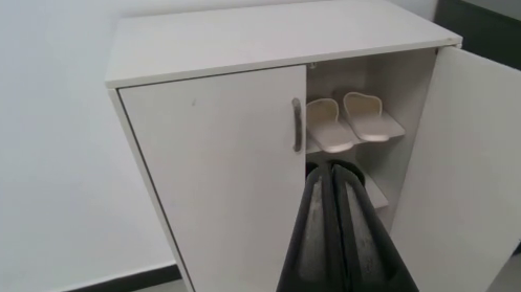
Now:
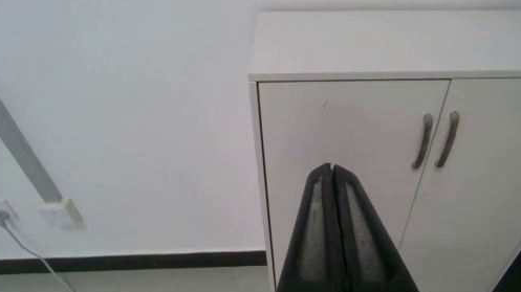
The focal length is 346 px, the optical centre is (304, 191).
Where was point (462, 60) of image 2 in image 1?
[315, 46]
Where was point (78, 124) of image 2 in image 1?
out of view
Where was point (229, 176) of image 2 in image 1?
[131, 193]
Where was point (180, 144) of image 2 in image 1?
[68, 168]
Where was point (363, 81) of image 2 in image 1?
[223, 75]
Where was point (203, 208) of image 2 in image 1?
[111, 231]
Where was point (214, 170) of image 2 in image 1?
[113, 189]
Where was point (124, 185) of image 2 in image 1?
[11, 224]
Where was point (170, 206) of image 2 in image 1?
[72, 236]
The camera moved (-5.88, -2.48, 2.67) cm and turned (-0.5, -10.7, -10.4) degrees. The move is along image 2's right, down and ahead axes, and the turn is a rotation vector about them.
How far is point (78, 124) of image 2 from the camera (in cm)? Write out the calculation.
Match in image 1: out of view, so can't triangulate
Depth by eye ~ 69.5 cm
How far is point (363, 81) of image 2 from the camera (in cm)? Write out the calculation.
Match in image 1: (223, 75)
Lens distortion: small
With the camera's turn undone = (223, 75) rotated by (0.5, 10.7, 10.4) degrees = (311, 67)
Parallax in x = 311 - 363 = -52 px
Pixels from centre = 311 - 304 = 7 px
Depth = (focal length * move right - pixels from centre * move ahead) / parallax = (346 * (-5.88) - 7 * 2.67) / (-52) = (-2034.48 - 18.69) / (-52) = -2053.17 / (-52) = 39.5 cm
